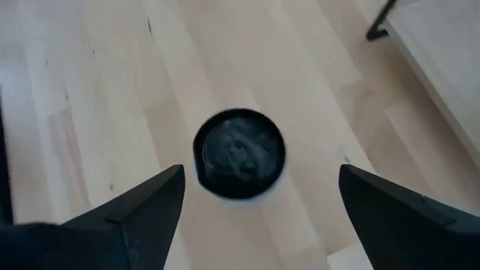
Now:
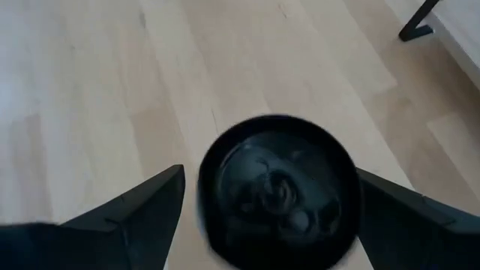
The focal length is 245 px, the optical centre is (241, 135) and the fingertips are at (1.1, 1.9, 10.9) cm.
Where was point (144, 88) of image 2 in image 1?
[154, 86]
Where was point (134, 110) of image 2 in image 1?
[147, 104]
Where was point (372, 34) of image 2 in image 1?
[343, 33]
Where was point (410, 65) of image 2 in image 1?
[373, 61]
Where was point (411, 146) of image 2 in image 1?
[371, 131]
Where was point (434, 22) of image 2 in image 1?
[389, 27]
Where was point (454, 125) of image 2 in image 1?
[407, 112]
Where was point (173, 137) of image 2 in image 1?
[180, 126]
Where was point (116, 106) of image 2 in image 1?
[132, 101]
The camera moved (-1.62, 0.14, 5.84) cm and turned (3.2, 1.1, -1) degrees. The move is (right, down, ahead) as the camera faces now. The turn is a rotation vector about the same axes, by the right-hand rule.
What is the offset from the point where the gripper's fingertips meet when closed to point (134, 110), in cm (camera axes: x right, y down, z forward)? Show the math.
In image 1: (147, 104)
Lens distortion: small
With the camera's turn undone = (147, 104) rotated by (-3.2, -1.1, 1) degrees = (143, 116)
Parallax in x = 143 − 134 = 9 px, too small to triangulate
Depth ≈ 26.1 cm
Right of the camera = (x − centre x) × depth ÷ focal length = (134 − 241) × 26.1 ÷ 245 = -11.4 cm
Down from the camera = (y − centre y) × depth ÷ focal length = (110 − 135) × 26.1 ÷ 245 = -2.7 cm
Offset = (right, down, depth) − fingertips = (-11.4, -2.7, 26.1) − (1.1, 1.9, 10.9) = (-12.5, -4.6, 15.2) cm
Between the fingers? no
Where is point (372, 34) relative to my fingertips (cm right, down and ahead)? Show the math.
In image 1: (343, 33)
Lens distortion: small
With the camera's turn undone = (343, 33) rotated by (-3.2, -1.1, 1) degrees = (337, 51)
Parallax in x = 337 − 372 = -35 px
Pixels from centre = 337 − 241 = 96 px
Depth = (focal length × move right − pixels from centre × move ahead) ÷ parallax = (245 × (-1.62) − 96 × 5.84) ÷ (-35) = (-396.9 − 560.64) ÷ (-35) = -957.54 ÷ (-35) = 27.4 cm
Right of the camera ≈ 14.8 cm
Down from the camera ≈ -11.5 cm
Offset = (right, down, depth) − fingertips = (14.8, -11.5, 27.4) − (1.1, 1.9, 10.9) = (13.7, -13.4, 16.5) cm
Between the fingers? no
